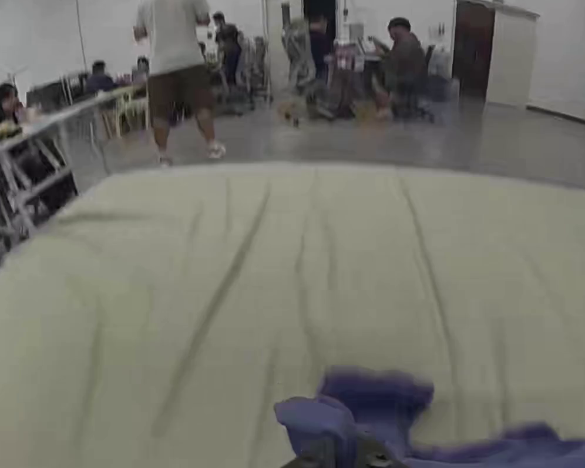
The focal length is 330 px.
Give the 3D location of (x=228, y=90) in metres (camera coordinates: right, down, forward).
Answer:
(-0.890, -1.947, 4.303)

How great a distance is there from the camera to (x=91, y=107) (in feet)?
5.300

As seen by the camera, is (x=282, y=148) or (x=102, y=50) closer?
(x=282, y=148)

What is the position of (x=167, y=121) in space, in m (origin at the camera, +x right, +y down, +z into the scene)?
(-1.017, -0.929, 2.553)

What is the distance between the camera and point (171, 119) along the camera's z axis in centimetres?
258.6

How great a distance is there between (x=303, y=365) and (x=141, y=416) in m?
0.212

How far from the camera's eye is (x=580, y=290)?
17.39 inches

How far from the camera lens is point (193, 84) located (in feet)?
7.904

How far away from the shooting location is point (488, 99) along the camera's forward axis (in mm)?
5611

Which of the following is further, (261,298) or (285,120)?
(285,120)

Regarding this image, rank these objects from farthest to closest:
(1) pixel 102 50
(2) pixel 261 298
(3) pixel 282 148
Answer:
(1) pixel 102 50, (3) pixel 282 148, (2) pixel 261 298

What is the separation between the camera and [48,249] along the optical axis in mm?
728

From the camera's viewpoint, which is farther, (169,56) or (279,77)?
(279,77)

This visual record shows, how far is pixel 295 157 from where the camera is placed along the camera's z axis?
106.04 inches

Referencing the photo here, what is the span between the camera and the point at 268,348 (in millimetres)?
414

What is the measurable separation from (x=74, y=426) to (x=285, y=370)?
291 millimetres

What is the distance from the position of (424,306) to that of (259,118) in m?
4.103

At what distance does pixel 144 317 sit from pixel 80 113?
1549mm

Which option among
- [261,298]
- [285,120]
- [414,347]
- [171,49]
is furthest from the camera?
[285,120]

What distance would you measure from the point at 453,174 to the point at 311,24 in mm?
3091

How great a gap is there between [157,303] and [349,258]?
0.329 meters

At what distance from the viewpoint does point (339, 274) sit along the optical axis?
53.3cm

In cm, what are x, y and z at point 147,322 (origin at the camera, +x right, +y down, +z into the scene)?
(-22.7, 12.7, 47.6)
